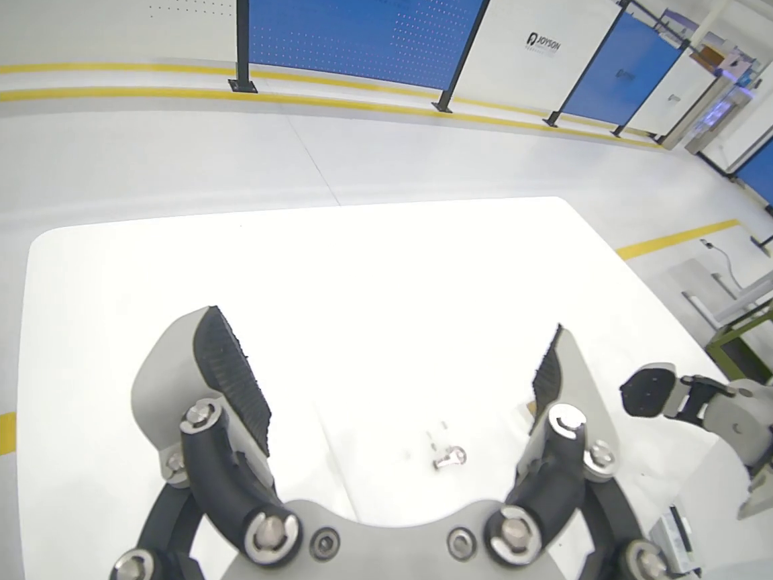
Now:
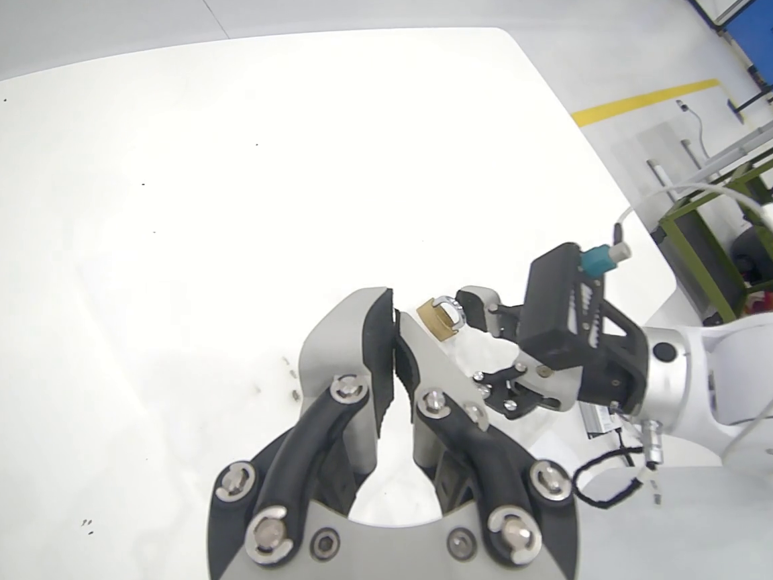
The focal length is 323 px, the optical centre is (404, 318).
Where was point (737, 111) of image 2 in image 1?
[762, 245]
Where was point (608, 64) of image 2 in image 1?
[632, 212]
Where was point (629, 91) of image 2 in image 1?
[654, 233]
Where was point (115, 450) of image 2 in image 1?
[303, 497]
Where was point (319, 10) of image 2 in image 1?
[397, 174]
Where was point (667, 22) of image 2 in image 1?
[681, 175]
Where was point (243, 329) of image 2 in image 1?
[399, 407]
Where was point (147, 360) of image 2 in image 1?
[332, 423]
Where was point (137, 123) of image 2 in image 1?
[330, 253]
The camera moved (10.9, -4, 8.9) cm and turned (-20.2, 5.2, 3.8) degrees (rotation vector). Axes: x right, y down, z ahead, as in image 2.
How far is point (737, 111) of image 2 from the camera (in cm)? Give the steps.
Match in image 1: (762, 245)
Lens distortion: too large to triangulate
Depth ~ 288.1 cm
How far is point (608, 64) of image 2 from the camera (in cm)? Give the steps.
Match in image 1: (632, 212)
Lens distortion: too large to triangulate
Depth ~ 211.8 cm
